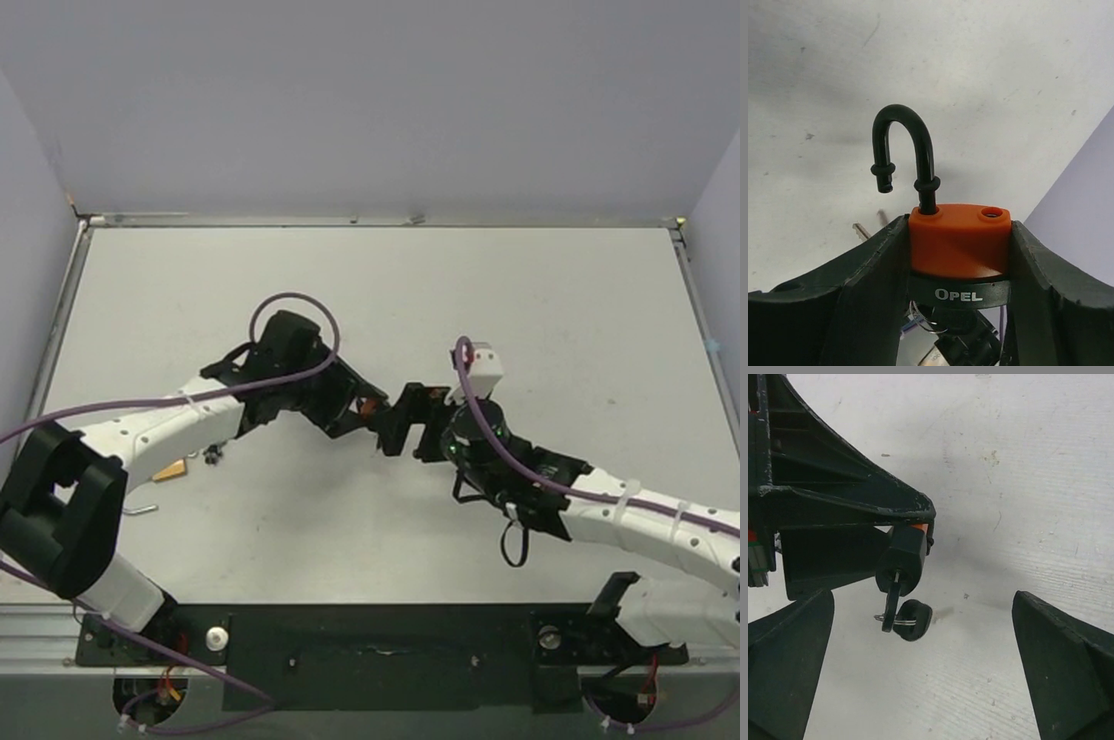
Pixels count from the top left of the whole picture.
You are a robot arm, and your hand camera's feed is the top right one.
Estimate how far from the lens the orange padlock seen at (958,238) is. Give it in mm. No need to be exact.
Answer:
128 millimetres
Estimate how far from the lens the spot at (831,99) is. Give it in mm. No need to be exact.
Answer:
194 millimetres
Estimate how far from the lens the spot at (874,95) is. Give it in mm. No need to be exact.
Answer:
211 millimetres
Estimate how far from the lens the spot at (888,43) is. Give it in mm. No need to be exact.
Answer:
192 millimetres
